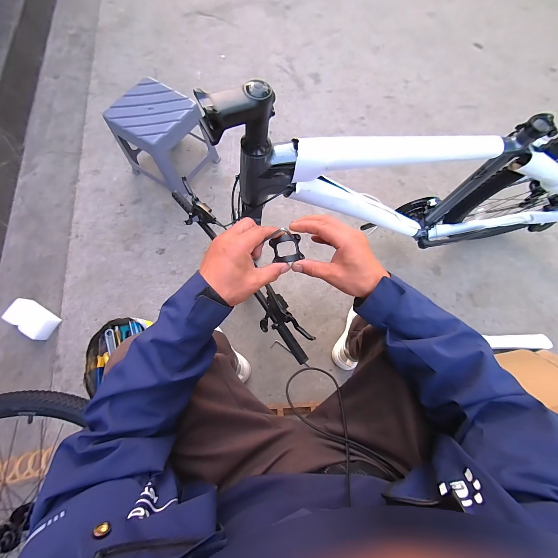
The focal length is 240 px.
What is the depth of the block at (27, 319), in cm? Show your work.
Edges: (10, 304), (52, 333)
True span ≈ 18.5 cm
Span in pixels = sqrt((52 - 10)^2 + (333 - 304)^2) = 51 px
Distance from the camera = focal length * true span / span in pixels = 240 * 18.5 / 51 = 87.1 cm
